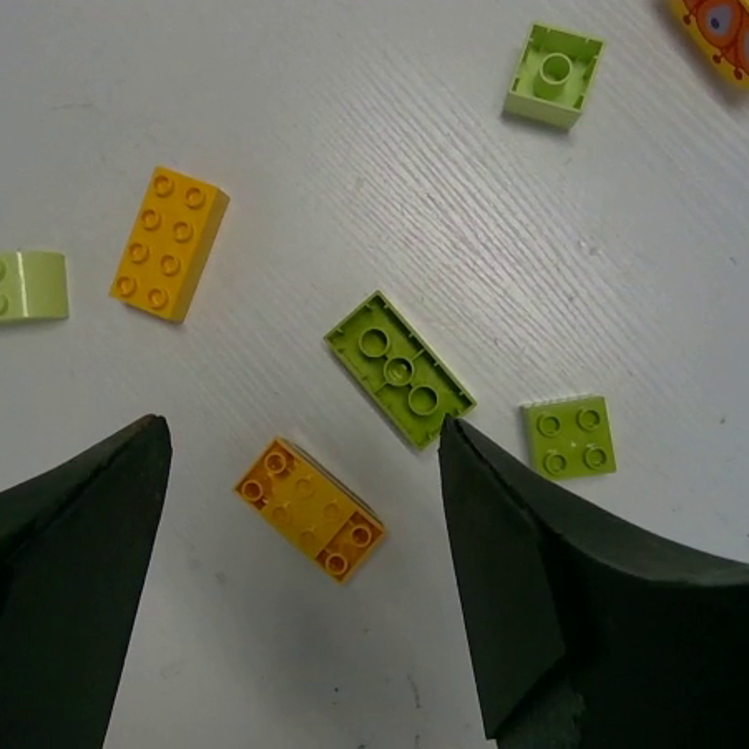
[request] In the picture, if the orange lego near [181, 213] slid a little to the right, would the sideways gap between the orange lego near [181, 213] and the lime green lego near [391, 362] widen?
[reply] No.
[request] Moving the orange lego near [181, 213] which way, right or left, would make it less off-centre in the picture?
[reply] Right.
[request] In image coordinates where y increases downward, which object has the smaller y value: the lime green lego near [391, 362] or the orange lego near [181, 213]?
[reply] The orange lego.
